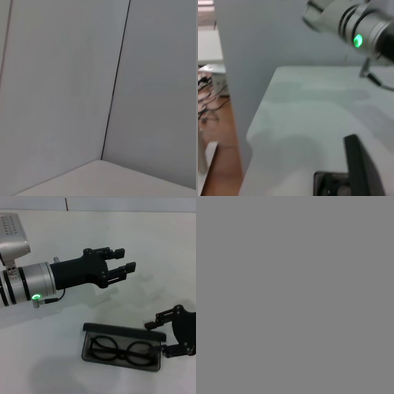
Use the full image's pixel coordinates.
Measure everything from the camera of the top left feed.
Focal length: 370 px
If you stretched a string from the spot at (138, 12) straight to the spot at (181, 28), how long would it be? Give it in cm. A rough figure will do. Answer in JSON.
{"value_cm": 10}
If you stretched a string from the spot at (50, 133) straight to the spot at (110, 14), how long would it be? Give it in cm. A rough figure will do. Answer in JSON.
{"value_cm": 27}
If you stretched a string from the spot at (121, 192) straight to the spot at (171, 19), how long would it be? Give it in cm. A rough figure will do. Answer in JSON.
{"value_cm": 36}
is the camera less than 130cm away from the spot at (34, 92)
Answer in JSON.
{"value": true}
